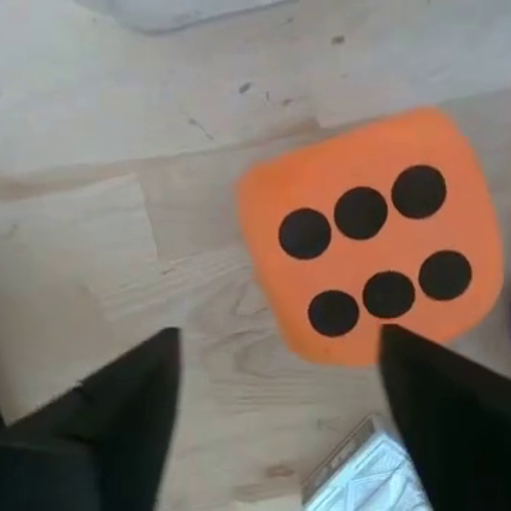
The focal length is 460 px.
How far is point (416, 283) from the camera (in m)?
0.146
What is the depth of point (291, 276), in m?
0.153
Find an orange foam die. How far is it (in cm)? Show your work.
Position in the image: (374, 233)
Endpoints: (260, 281), (492, 204)
Apparent size = √((492 − 260)² + (281 − 204)²) = 244 px
Physical size ≈ 7.5 cm
Depth = focal length × physical size ÷ apparent size = 460 × 7.5 ÷ 244 = 14.1 cm
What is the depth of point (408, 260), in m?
0.145
